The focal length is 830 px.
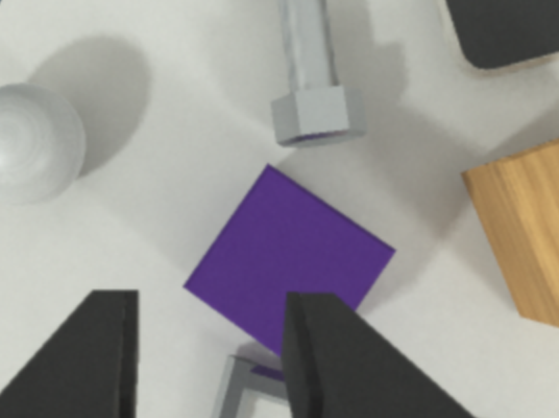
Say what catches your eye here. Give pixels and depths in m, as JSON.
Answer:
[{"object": "bolt", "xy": [304, 12], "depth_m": 0.260}, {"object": "block", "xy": [285, 257], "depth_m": 0.234}, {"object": "ball", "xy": [22, 144], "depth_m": 0.236}]

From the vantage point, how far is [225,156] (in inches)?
10.92

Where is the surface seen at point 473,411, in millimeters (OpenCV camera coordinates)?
(59, 62, 277)

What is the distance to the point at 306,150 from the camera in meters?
0.278

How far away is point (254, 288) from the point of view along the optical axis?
234mm

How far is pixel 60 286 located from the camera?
27.4 centimetres

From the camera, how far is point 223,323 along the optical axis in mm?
275

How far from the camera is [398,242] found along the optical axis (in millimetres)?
278

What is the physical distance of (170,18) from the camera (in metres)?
0.278

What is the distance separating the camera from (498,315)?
0.913ft
